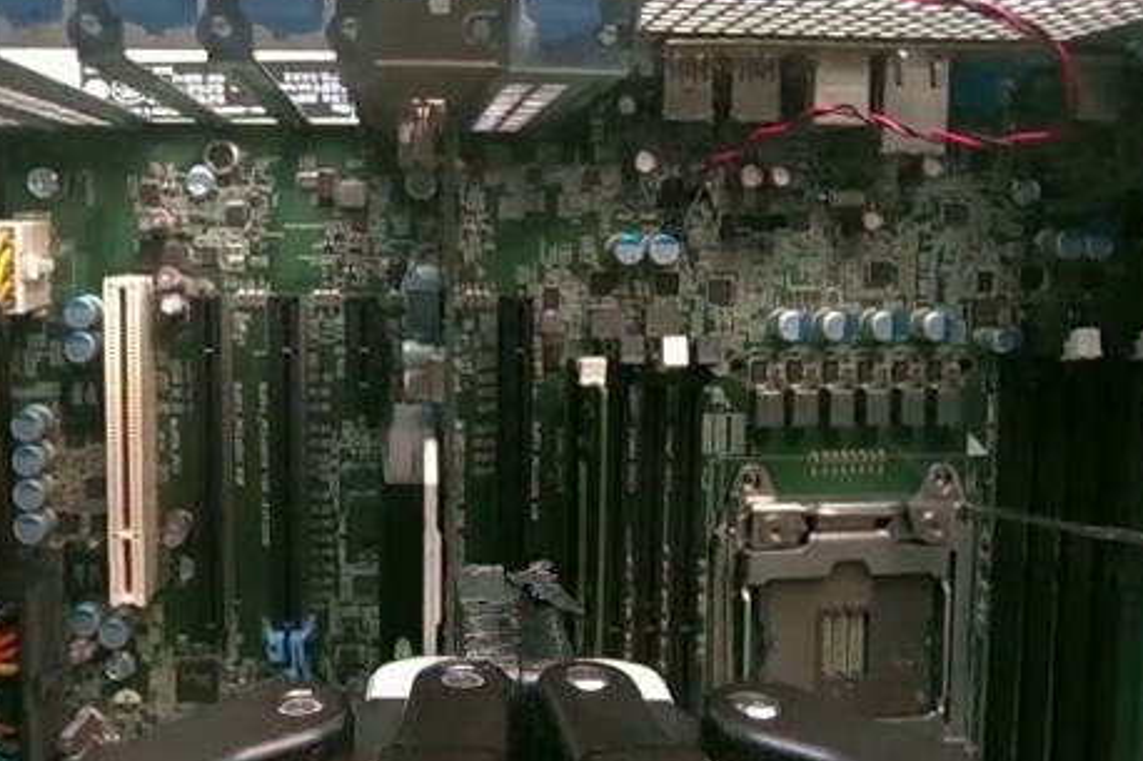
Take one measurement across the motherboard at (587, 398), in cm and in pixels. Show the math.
Actual span ≈ 27.1 cm
Opposite edges: (15, 414), (996, 387)
Apparent span = √((996 − 15)² + (414 − 387)²) = 981 px
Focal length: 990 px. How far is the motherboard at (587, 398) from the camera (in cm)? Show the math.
Depth = focal length × actual span / apparent span = 990 × 27.1 / 981 = 27.3 cm
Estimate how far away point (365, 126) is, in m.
0.258
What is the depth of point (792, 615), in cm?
27.6
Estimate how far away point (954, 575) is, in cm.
27.9
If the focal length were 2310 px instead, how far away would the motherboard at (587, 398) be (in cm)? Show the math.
Depth = focal length × actual span / apparent span = 2310 × 27.1 / 981 = 63.8 cm
